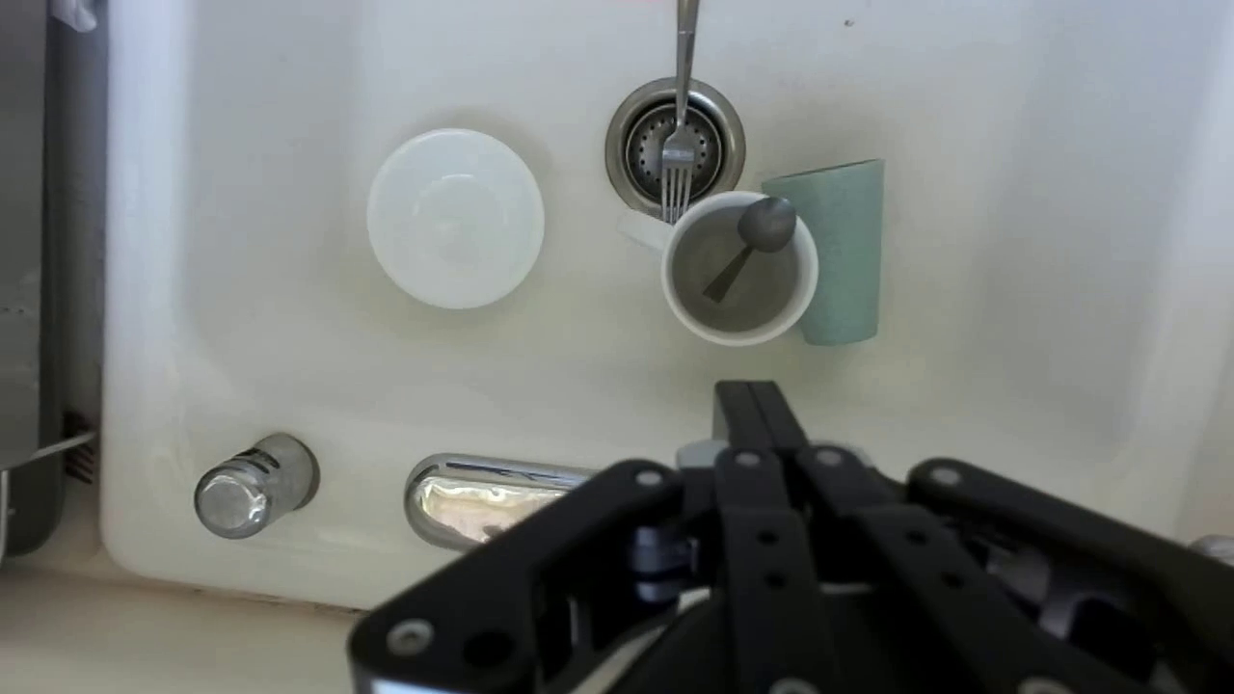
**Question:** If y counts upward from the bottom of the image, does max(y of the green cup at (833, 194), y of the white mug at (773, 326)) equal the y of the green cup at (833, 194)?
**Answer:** Yes

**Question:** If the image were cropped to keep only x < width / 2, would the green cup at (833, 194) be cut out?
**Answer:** Yes

